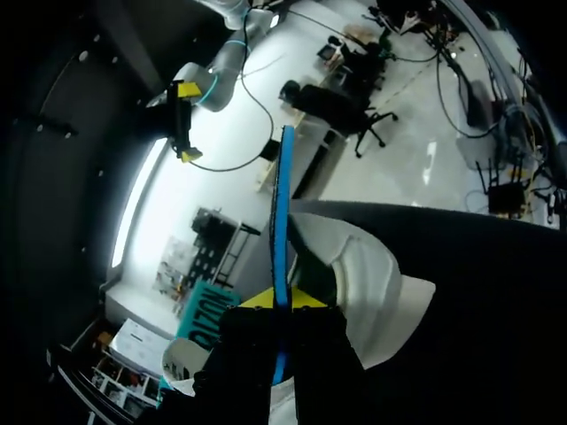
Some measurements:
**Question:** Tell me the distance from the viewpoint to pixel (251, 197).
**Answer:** 2.98 m

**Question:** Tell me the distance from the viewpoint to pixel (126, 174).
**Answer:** 2.26 m

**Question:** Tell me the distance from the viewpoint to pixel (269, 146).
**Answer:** 2.68 m

